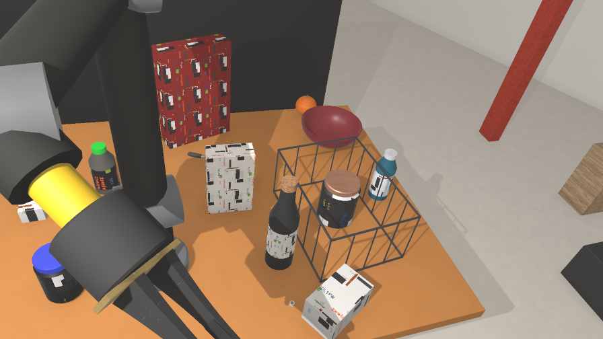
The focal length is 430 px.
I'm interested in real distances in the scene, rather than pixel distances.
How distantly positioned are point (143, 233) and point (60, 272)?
489 millimetres

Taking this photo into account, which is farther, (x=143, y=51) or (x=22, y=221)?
(x=22, y=221)

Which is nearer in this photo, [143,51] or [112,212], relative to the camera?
[112,212]

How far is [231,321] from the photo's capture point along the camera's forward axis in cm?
80.7

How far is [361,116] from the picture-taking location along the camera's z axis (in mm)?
2849

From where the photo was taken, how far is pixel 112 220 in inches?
13.84

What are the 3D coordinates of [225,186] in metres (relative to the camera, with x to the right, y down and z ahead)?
(-0.170, 0.038, 0.955)

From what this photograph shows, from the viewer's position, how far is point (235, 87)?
1.510m

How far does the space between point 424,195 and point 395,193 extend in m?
1.276

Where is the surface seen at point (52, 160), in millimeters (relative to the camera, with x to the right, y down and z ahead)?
(-211, -8, 363)

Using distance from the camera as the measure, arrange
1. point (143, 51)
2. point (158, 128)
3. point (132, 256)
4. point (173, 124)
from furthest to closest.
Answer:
1. point (173, 124)
2. point (158, 128)
3. point (143, 51)
4. point (132, 256)

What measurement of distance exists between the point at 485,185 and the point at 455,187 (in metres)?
0.194

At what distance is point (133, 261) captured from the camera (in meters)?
0.346

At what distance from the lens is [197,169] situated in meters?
1.110

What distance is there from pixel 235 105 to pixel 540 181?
77.23 inches

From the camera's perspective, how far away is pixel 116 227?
0.350 meters

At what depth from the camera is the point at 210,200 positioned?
0.971 meters

